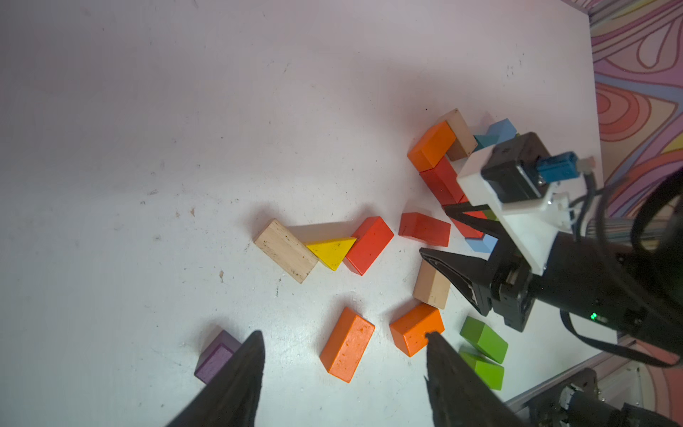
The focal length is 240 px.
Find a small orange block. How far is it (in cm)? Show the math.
Position in the image: (421, 322)
Edge pixels: (395, 344), (438, 311)
Size in the image = sqrt((438 - 395)^2 + (344 - 311)^2) = 54 px
Physical size ≈ 6.6 cm
Depth = focal length * physical size / size in the image = 240 * 6.6 / 54 = 29.3 cm
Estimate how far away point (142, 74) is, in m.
0.21
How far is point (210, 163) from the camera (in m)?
0.23
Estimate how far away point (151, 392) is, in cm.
20.6
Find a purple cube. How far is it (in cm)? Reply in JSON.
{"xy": [224, 346], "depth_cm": 20.7}
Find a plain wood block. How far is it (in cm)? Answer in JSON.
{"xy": [432, 285], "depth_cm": 29.7}
